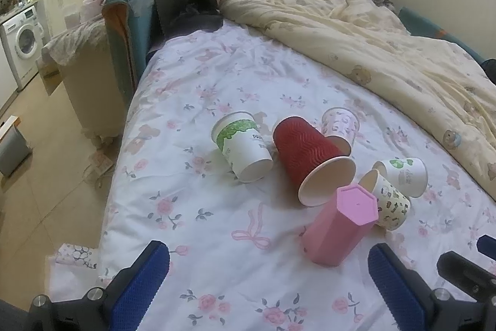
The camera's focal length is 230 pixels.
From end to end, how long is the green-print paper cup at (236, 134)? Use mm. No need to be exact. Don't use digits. Ninety-eight millimetres.
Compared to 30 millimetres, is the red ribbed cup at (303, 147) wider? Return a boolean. True
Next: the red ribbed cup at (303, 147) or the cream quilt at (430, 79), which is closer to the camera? The red ribbed cup.
